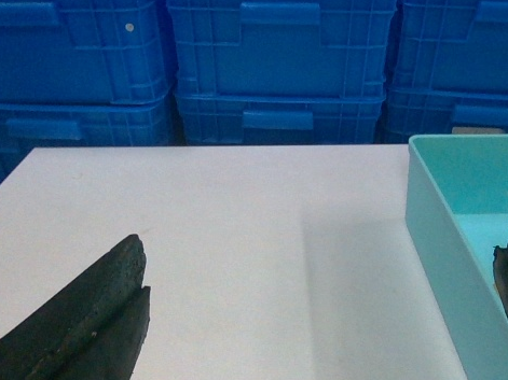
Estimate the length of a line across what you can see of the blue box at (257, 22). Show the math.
Actual span ≈ 28.6 cm
Endpoints: (173, 22), (389, 22)
Apparent span = 389 - 173 = 216 px
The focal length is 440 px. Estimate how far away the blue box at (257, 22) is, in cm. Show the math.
Distance = focal length * actual span / apparent span = 440 * 28.6 / 216 = 58.3 cm
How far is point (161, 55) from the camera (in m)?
0.59
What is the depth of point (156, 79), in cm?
59.4
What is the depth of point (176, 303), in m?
0.38
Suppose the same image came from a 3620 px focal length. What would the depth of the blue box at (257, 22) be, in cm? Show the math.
Distance = focal length * actual span / apparent span = 3620 * 28.6 / 216 = 479.3 cm
